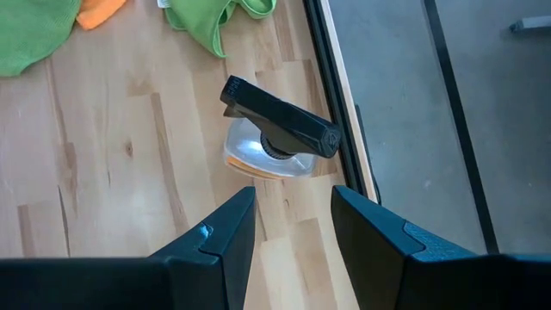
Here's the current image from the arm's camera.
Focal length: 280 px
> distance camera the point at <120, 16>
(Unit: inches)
14.8 inches
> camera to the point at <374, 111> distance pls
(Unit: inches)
54.7 inches
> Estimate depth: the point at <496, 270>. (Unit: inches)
1.6 inches
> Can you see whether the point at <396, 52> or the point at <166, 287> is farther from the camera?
The point at <396, 52>
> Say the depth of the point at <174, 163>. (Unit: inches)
14.3 inches
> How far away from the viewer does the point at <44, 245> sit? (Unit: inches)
12.7 inches
